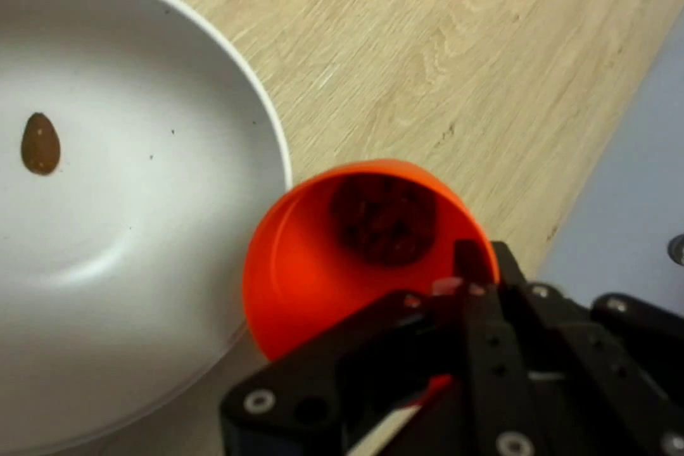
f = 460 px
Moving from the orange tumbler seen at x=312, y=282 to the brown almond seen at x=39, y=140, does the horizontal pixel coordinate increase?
no
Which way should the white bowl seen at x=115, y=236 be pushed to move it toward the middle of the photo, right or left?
right
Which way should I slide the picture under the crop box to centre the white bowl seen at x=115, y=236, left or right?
right
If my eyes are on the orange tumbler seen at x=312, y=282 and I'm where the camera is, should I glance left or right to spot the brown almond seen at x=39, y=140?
left
